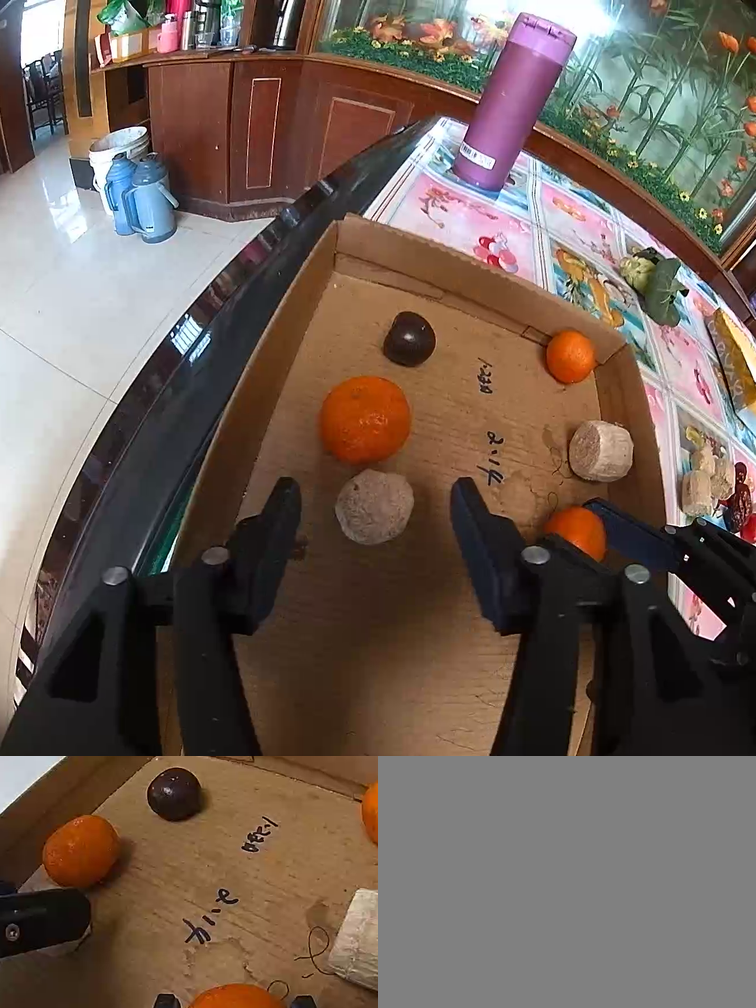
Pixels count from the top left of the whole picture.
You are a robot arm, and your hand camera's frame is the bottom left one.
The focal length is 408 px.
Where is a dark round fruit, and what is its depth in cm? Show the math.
Pixel: (175, 794)
Edge pixels: (149, 808), (199, 783)
Apparent size = √((199 - 149)² + (808 - 783)²) = 56 px
Real size ≈ 2.7 cm
Distance = focal length · real size / apparent size = 408 · 2.7 / 56 = 19.7 cm
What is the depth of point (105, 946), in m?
0.161
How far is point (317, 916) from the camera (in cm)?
15.4
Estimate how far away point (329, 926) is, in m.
0.151
